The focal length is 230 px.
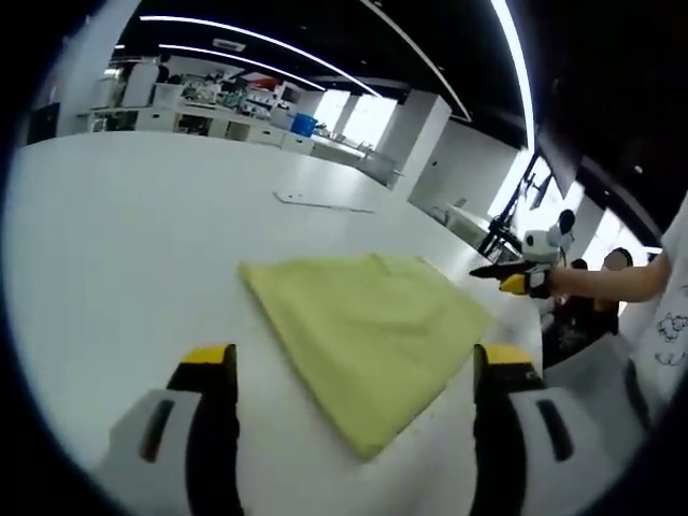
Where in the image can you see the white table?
[117, 247]

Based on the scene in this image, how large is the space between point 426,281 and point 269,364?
298mm

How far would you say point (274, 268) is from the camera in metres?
0.24

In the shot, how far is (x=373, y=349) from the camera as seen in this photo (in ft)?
0.66

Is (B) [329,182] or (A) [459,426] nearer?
(A) [459,426]

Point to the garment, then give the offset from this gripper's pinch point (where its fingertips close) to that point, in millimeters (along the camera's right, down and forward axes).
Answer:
[371, 339], offset (20, 36, 89)

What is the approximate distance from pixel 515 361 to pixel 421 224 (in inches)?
28.92

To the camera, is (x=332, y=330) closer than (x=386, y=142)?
Yes

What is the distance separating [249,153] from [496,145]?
211.53 inches

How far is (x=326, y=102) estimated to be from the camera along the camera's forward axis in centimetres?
622.4

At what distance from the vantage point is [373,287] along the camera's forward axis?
0.29 metres

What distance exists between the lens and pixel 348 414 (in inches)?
5.31

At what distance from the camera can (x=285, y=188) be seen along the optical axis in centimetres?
48.9

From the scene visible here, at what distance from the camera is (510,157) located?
12.613 feet

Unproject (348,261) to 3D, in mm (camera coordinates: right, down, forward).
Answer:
(-7, 13, 325)

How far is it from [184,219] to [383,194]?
2.684 feet

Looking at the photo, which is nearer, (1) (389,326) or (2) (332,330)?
(2) (332,330)

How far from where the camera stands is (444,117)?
13.390 ft

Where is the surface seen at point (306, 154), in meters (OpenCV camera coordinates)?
(-0.544, -1.142, 2.429)
